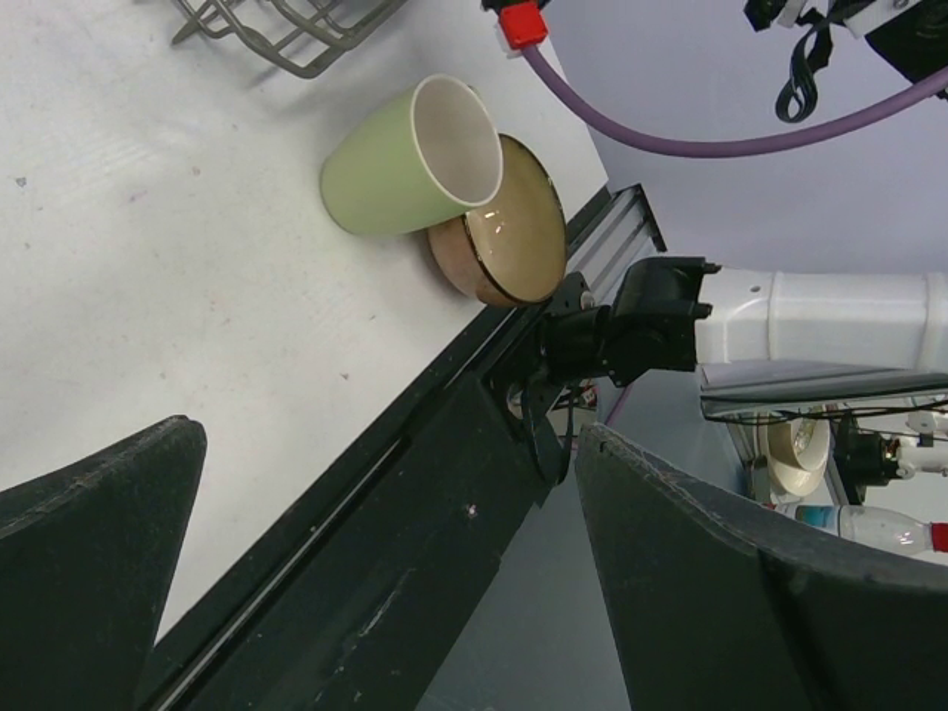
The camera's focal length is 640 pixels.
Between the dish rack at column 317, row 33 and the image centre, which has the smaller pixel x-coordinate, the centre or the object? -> The object.
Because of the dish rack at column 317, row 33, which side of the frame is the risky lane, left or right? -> Left.
